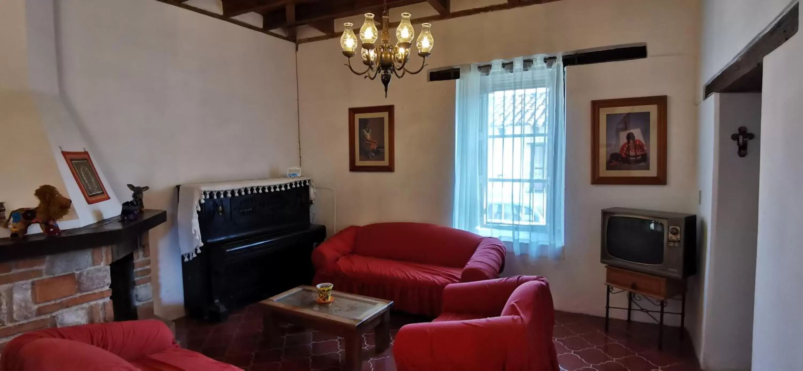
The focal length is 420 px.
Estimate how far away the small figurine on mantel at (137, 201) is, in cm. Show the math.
Opposite edges: (133, 184), (124, 222)
Actual span: about 26.9 cm
Span in the image = sqrt((133 - 124)^2 + (222 - 184)^2) = 39 px
Distance from the camera = focal length * actual span / span in the image = 420 * 26.9 / 39 = 289.7 cm
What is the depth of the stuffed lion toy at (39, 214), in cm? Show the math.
Opposite edges: (2, 226), (71, 200)
Actual span: about 38.9 cm
Span in the image = sqrt((71 - 2)^2 + (226 - 200)^2) = 74 px
Distance from the camera = focal length * actual span / span in the image = 420 * 38.9 / 74 = 220.8 cm
